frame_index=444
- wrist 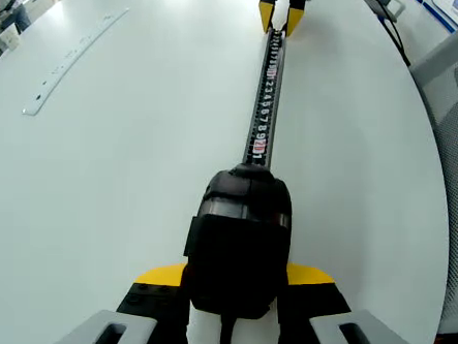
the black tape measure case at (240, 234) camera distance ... 8.3 cm
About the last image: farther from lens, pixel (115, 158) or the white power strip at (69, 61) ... the white power strip at (69, 61)
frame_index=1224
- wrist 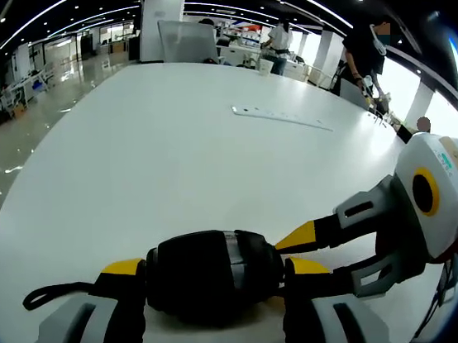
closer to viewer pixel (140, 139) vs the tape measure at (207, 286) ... the tape measure at (207, 286)
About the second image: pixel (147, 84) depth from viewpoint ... 49.4 cm
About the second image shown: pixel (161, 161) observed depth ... 24.4 cm
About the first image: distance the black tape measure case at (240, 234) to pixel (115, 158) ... 17.3 cm
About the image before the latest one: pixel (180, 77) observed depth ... 24.5 cm
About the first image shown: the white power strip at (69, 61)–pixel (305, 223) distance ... 44.7 cm
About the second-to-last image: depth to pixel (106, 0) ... 40.4 cm
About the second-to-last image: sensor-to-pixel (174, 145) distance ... 20.7 cm
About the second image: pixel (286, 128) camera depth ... 39.1 cm
